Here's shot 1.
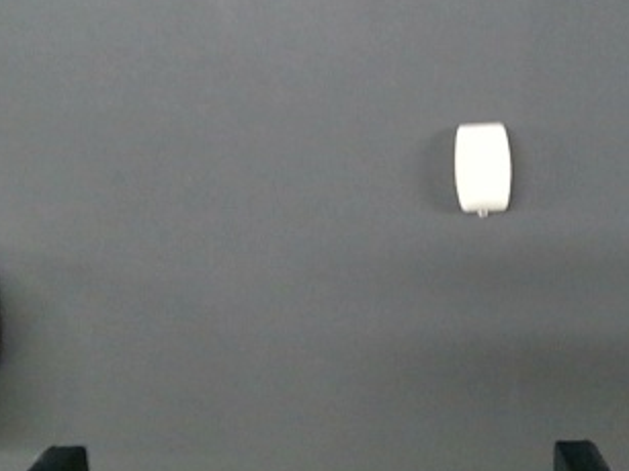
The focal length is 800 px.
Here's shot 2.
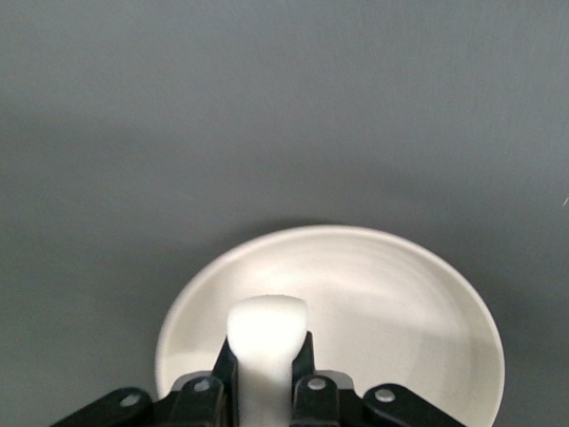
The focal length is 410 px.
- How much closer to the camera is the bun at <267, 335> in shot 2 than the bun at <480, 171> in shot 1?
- 0.414 m
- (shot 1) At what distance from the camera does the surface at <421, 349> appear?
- 0.613 m
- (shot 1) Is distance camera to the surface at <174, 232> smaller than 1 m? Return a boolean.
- true
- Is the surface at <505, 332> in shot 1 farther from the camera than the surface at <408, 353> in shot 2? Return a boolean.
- true
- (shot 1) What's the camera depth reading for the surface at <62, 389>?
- 0.651 m
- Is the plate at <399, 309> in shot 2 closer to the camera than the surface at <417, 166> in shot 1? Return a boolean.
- true
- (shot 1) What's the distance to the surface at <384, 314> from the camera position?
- 0.610 m
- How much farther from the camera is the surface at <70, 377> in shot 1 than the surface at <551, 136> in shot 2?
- 0.434 m
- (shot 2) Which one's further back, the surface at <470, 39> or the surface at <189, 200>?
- the surface at <189, 200>
